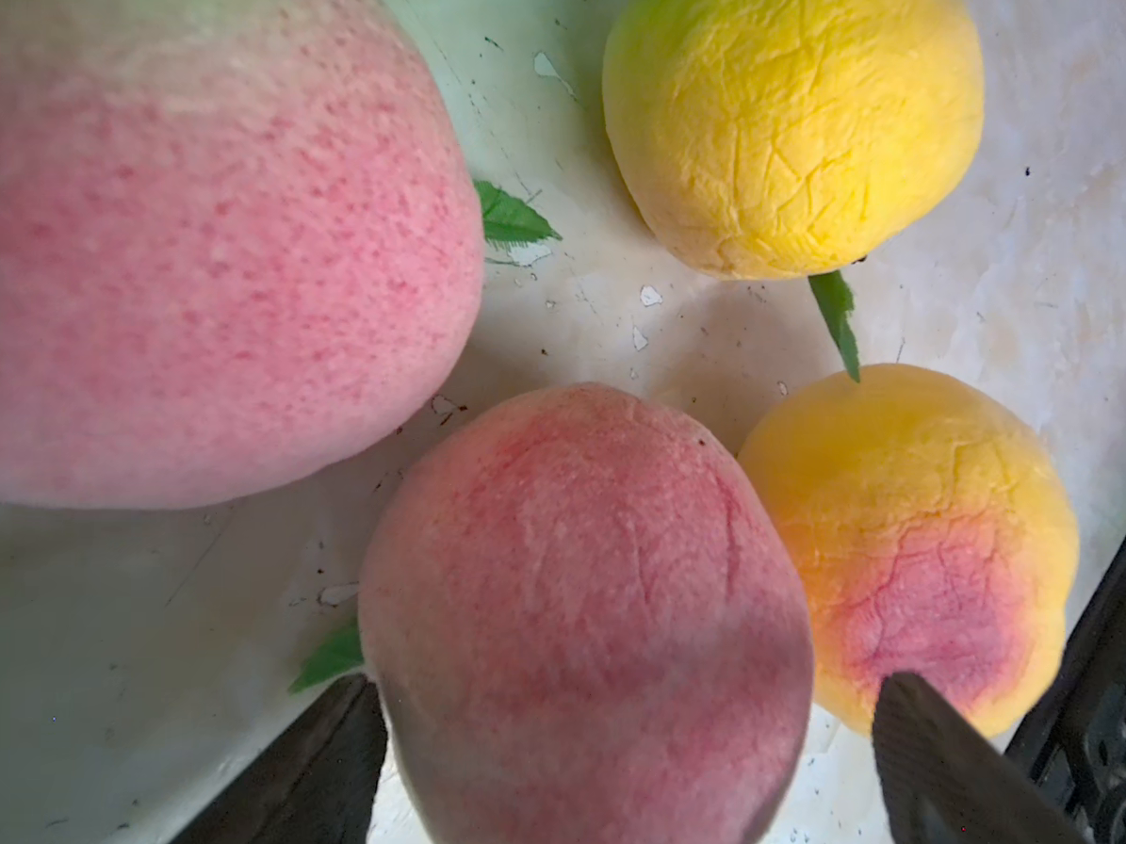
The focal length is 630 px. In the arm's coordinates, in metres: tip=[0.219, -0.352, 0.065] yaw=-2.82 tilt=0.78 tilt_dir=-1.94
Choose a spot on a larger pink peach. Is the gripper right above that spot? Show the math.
Larger pink peach: at (99, 187)
Going straight down, the gripper lands at: (619, 716)
Offset right in the picture ≈ -0.063 m
Offset up in the picture ≈ 0.060 m
Picture right, in the arm's axes = (cos(yaw), sin(yaw)) = (cos(-2.82), sin(-2.82)) = (-0.949, -0.316)
Picture up, in the arm's axes = (-sin(yaw), cos(yaw)) = (0.316, -0.949)
Move = offset right × picture right + offset up × picture up = -0.063 × (-0.949, -0.316) + 0.060 × (0.316, -0.949) = (0.079, -0.037) m
New position = tip + move = (0.219, -0.352) + (0.079, -0.037) = (0.298, -0.389) m
Distance to move = √(0.079² + (-0.037)²) = 0.087 m
Lined up (within 0.02 m)? 0.087 ≥ 0.02, so no
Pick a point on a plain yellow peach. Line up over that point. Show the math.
Plain yellow peach: at (790, 76)
Going straight down, the gripper lands at: (619, 716)
Offset right in the picture ≈ 0.024 m
Offset up in the picture ≈ 0.095 m
Picture right, in the arm's axes = (cos(yaw), sin(yaw)) = (cos(-2.82), sin(-2.82)) = (-0.949, -0.316)
Picture up, in the arm's axes = (-sin(yaw), cos(yaw)) = (0.316, -0.949)
Move = offset right × picture right + offset up × picture up = 0.024 × (-0.949, -0.316) + 0.095 × (0.316, -0.949) = (0.007, -0.098) m
New position = tip + move = (0.219, -0.352) + (0.007, -0.098) = (0.226, -0.450) m
Distance to move = √(0.007² + (-0.098)²) = 0.098 m
Lined up before the move (within 0.02 m)? 0.098 ≥ 0.02, so no
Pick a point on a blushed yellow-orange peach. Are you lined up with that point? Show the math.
Blushed yellow-orange peach: at (915, 540)
Going straight down, the gripper lands at: (619, 716)
Offset right in the picture ≈ 0.058 m
Offset up in the picture ≈ 0.021 m
Picture right, in the arm's axes = (cos(yaw), sin(yaw)) = (cos(-2.82), sin(-2.82)) = (-0.949, -0.316)
Picture up, in the arm's axes = (-sin(yaw), cos(yaw)) = (0.316, -0.949)
Move = offset right × picture right + offset up × picture up = 0.058 × (-0.949, -0.316) + 0.021 × (0.316, -0.949) = (-0.048, -0.038) m
New position = tip + move = (0.219, -0.352) + (-0.048, -0.038) = (0.171, -0.390) m
Distance to move = √((-0.048)² + (-0.038)²) = 0.061 m
Lined up (within 0.02 m)? 0.061 ≥ 0.02, so no
